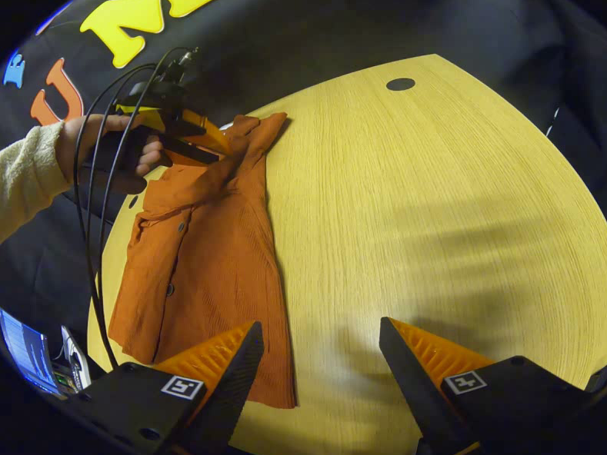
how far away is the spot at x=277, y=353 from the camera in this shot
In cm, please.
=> Maybe 21.7 cm.
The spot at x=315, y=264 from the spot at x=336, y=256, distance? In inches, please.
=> About 1.0 in.
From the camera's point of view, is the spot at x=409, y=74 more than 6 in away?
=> yes
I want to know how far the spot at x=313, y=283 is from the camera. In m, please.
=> Depth: 0.249 m.
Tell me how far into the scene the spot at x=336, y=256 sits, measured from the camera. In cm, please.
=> That's 25.2 cm.
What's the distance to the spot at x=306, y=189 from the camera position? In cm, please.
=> Around 32.5 cm.
